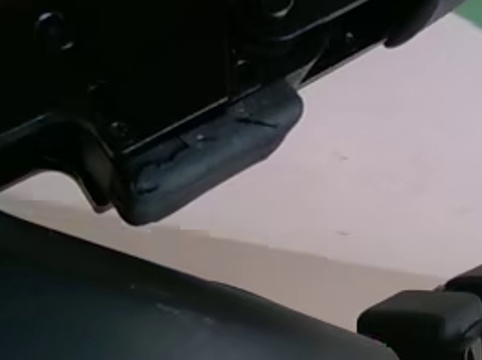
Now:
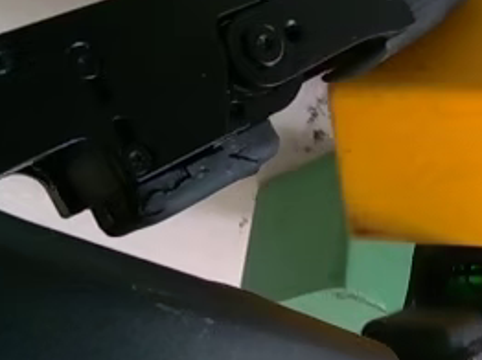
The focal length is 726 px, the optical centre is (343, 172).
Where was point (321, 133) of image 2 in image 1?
out of view
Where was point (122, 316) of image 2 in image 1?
on the gripper
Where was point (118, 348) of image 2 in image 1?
on the gripper
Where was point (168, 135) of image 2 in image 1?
on the gripper
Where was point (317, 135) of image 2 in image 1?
out of view
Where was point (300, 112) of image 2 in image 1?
out of view
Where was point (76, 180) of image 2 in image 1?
on the gripper
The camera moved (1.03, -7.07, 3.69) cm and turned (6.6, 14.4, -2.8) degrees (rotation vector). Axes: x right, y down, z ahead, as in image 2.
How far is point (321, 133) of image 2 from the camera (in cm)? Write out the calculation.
Same point in image 1: out of view, so can't triangulate
Estimated depth ≈ 22.3 cm
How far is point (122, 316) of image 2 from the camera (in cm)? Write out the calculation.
Same point in image 1: it moves with the camera, so can't triangulate
Estimated depth ≈ 6.3 cm
